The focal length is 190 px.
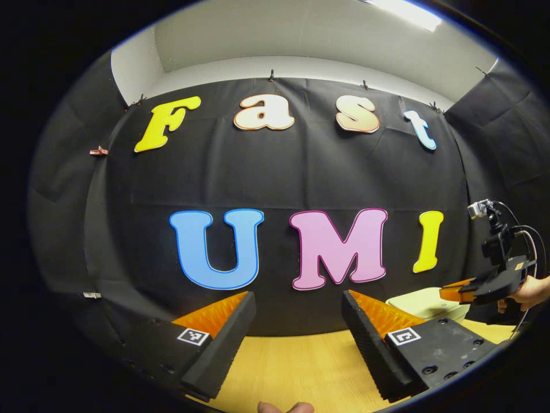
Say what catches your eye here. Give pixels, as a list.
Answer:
- pale wooden desktop (300, 367)

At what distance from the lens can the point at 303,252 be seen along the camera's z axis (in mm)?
585

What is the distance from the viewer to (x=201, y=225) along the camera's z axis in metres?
0.595

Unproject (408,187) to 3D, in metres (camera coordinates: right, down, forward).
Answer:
(0.518, -0.091, 0.579)

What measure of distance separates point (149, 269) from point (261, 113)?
0.859 metres

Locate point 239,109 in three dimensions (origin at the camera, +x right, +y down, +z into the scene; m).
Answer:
(-0.154, -0.445, 0.645)

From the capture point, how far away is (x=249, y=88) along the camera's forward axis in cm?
65.7

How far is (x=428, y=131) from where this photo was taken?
0.584m

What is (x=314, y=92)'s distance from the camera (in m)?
0.632

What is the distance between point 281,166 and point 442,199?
28.69 inches

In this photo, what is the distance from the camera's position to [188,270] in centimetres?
58.3

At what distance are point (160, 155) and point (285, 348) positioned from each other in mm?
1020

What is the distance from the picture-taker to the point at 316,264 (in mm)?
578

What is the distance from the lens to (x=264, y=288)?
1.923 feet

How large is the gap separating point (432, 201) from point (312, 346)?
84.6cm
